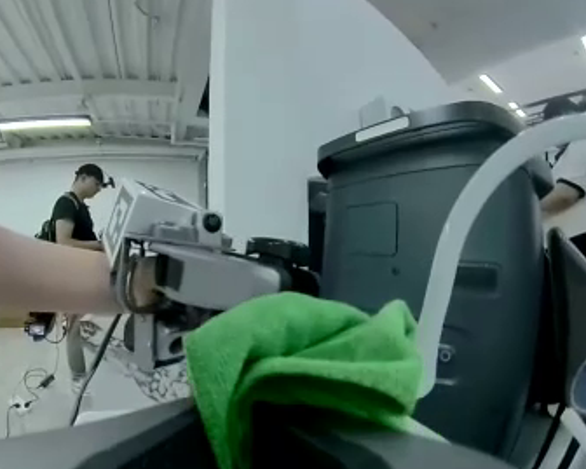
**If I drew a straight line from the spot at pixel (402, 82) to the spot at pixel (483, 222), how long would it be?
Options: 2332 mm | 1255 mm | 675 mm**
2332 mm

**Depth check: is the spot at pixel (243, 293) in front of the spot at pixel (402, 82) from the camera's point of view?
Options: No | Yes**
Yes

**how far the spot at pixel (347, 232) from the spot at pixel (243, 293)
Options: 599 mm | 385 mm**
599 mm

